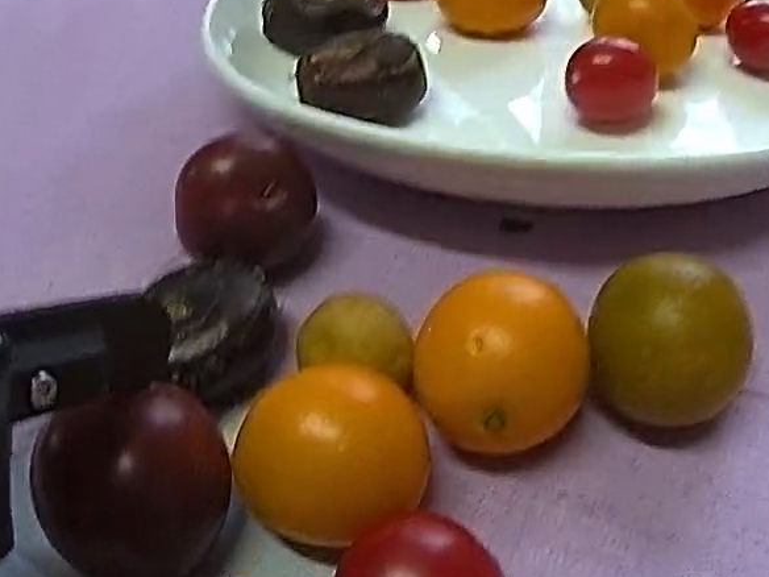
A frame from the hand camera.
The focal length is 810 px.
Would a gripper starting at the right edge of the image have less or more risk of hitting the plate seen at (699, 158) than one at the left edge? more
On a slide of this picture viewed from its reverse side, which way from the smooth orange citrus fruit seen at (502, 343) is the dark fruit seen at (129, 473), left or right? right
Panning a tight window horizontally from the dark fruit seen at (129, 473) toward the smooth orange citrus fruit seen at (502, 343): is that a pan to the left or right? right
